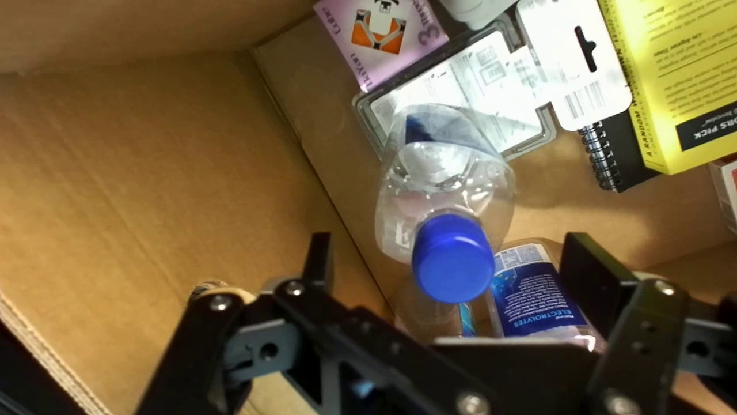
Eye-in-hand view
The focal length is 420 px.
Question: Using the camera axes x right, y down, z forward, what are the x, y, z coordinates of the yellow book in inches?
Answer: 7.4, -4.2, 10.3

